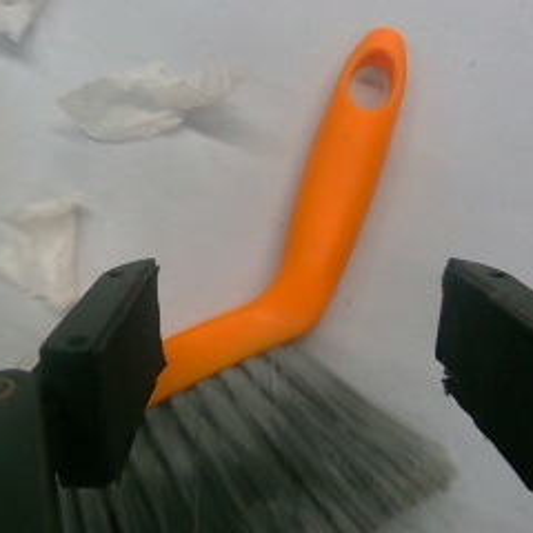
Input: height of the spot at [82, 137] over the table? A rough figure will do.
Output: Measured up from the table, the spot at [82, 137] is at 0 inches.
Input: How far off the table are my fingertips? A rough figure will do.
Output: The tool tip's height over the table is 2 inches.
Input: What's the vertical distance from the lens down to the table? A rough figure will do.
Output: The camera is 6 inches above the table.
